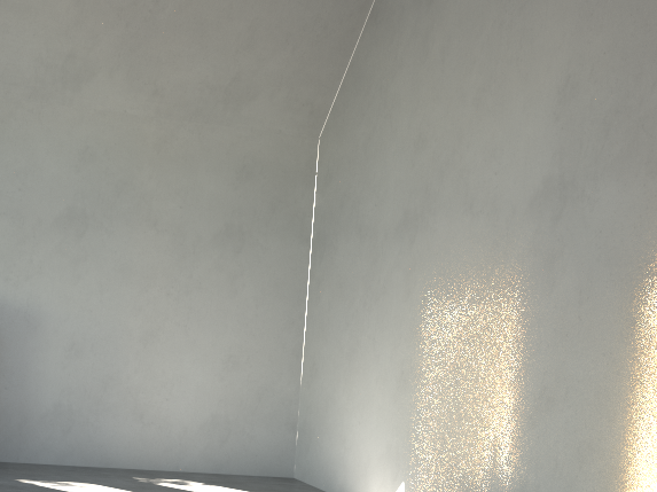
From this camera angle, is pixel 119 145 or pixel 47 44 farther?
pixel 119 145

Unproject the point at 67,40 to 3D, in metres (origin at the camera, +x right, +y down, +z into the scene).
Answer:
(-1.60, -1.28, 6.19)

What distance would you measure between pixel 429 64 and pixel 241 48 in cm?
137

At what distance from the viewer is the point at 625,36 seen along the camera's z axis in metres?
4.23

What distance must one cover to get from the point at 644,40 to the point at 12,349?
408 centimetres

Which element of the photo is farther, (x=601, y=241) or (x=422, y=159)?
(x=422, y=159)

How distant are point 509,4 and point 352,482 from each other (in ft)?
9.14

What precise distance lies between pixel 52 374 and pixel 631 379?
3.77m

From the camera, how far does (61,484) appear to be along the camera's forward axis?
550 cm

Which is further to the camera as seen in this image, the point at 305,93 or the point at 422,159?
the point at 305,93

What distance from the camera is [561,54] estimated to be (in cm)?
461

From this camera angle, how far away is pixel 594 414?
4.08 meters

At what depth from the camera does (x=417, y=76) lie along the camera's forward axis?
19.2 feet

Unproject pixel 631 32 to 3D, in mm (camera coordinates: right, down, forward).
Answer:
(1127, -792, 4202)

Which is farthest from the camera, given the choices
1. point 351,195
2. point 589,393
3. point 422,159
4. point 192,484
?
point 351,195

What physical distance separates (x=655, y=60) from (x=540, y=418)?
1463mm

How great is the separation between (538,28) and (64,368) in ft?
11.5

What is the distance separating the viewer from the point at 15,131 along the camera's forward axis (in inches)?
251

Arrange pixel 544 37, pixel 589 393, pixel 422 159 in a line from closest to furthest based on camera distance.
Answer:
1. pixel 589 393
2. pixel 544 37
3. pixel 422 159

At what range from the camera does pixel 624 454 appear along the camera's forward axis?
12.8 feet

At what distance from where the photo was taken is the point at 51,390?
632cm

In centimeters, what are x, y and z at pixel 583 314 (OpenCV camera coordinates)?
(99, 28, 423)

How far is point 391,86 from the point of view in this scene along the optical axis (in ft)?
20.2
